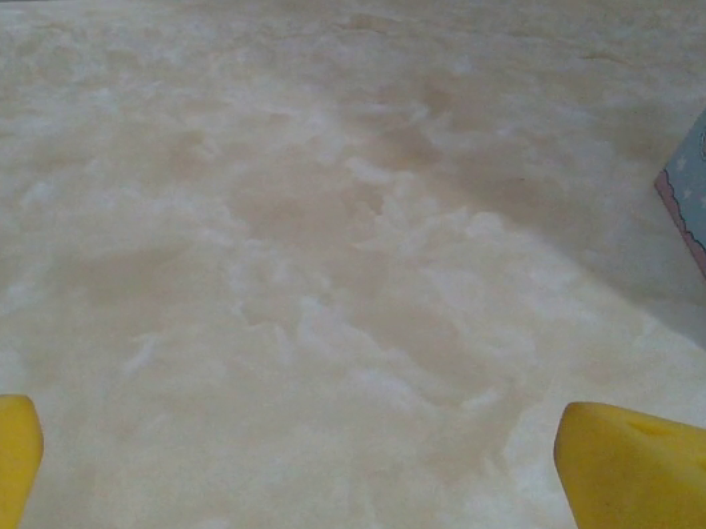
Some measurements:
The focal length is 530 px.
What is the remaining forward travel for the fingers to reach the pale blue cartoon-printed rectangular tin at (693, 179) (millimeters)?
145 millimeters
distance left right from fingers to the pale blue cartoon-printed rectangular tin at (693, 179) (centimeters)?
right 17.2 centimeters
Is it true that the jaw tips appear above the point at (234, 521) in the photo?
yes
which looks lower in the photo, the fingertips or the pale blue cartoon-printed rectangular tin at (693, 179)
the fingertips
